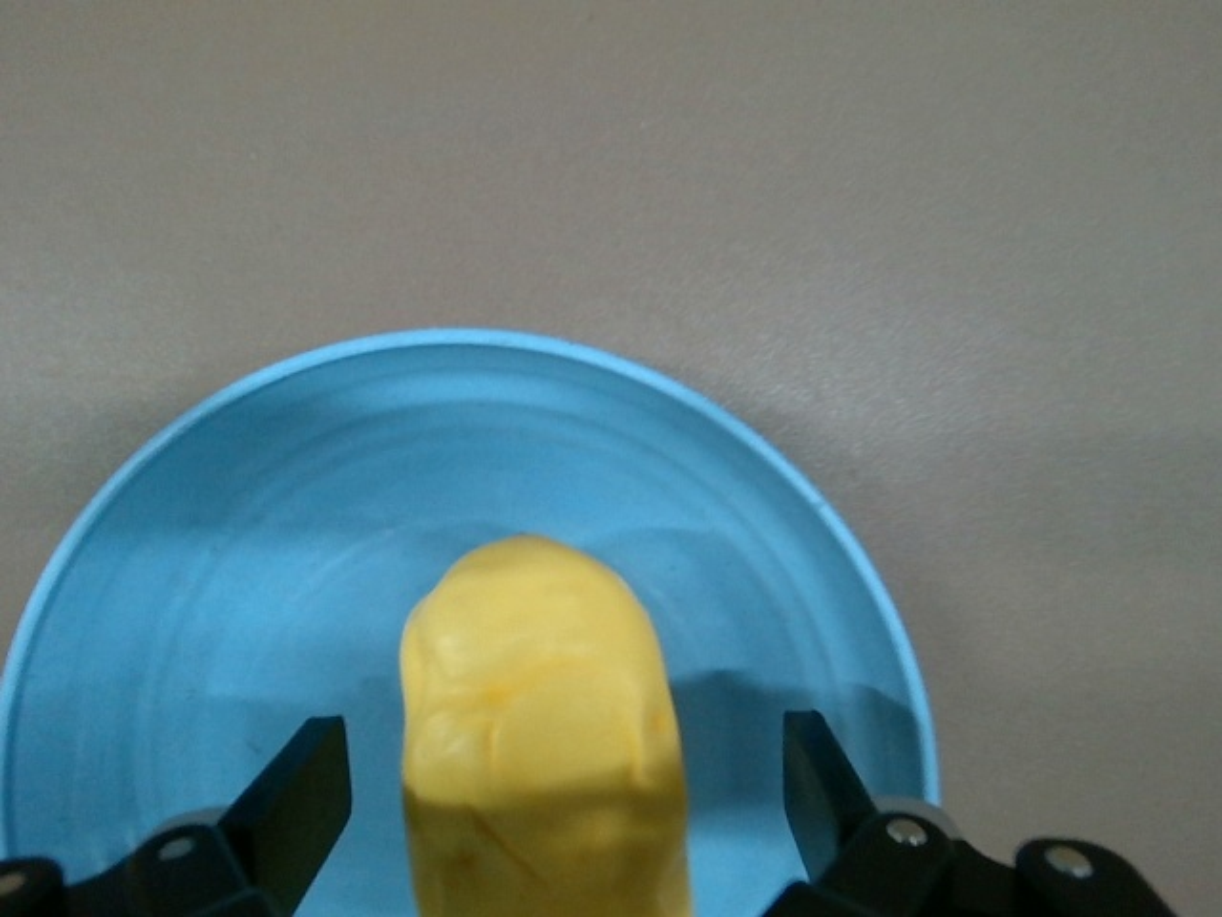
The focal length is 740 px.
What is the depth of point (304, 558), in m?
0.167
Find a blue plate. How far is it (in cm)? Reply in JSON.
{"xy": [226, 597], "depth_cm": 16.7}
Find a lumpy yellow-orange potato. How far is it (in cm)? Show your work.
Pixel: (545, 793)
Endpoints: (406, 729), (677, 724)
Size in the image = √((677 - 406)² + (729 - 724)²) = 271 px
Real size ≈ 4.7 cm
Distance = focal length · real size / size in the image = 740 · 4.7 / 271 = 12.8 cm
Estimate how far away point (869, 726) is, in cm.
15.8
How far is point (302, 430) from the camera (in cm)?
16.0
